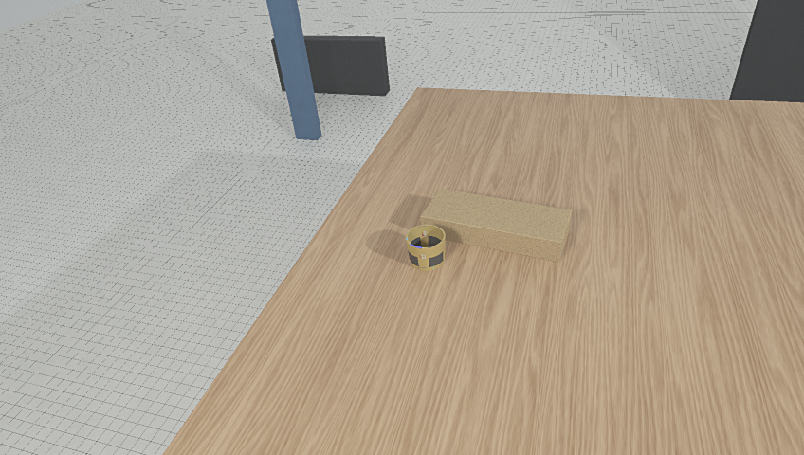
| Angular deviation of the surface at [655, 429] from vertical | 90° |
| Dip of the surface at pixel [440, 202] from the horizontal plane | 0° |
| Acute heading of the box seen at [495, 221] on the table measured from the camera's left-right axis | 24° |
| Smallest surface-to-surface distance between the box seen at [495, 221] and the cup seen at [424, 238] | 2.0 cm |
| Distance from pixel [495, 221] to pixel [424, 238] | 8.8 cm |
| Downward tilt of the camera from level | 36° |
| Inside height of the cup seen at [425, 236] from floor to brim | 2.9 cm |
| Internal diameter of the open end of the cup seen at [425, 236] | 4.2 cm |
